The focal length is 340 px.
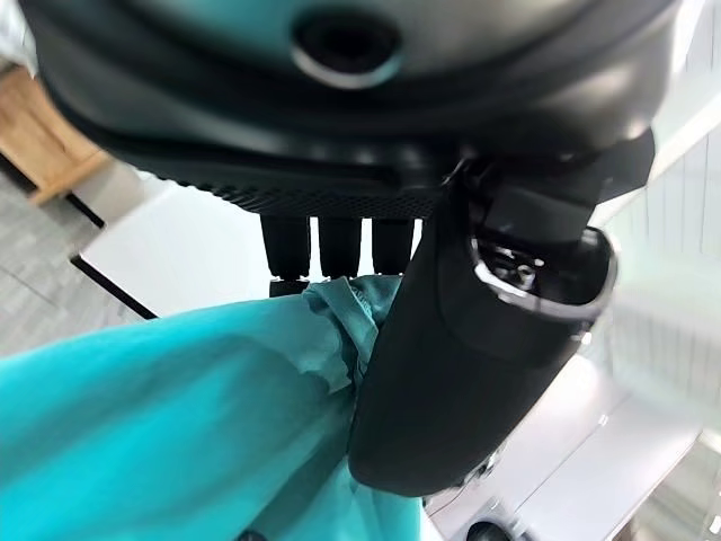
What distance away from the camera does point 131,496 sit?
91mm

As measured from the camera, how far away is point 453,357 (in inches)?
2.52

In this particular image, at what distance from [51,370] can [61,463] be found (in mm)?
25

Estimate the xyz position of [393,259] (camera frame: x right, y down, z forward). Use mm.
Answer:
(7, -10, 137)

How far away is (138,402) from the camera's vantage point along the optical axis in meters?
0.098

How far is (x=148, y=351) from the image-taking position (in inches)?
4.02

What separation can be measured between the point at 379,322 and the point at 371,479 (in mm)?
47

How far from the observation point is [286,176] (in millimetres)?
62

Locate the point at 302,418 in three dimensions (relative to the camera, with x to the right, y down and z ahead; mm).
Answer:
(-23, 42, 107)

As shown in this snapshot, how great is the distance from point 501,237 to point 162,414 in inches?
4.05

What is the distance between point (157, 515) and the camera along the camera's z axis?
0.091 m

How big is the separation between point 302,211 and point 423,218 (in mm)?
32

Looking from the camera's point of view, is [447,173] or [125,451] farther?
[125,451]

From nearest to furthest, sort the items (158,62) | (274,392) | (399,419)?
1. (158,62)
2. (399,419)
3. (274,392)

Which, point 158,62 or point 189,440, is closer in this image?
point 158,62

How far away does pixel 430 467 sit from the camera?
8.0 centimetres

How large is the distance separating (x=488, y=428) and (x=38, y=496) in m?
0.112

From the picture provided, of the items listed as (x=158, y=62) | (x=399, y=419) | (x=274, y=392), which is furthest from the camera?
(x=274, y=392)

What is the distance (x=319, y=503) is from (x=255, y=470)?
22 mm

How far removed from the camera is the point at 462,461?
3.05 inches

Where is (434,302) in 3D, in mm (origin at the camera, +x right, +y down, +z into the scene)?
(10, 3, 62)

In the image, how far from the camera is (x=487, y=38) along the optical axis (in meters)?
0.042

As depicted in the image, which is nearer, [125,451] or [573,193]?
[573,193]
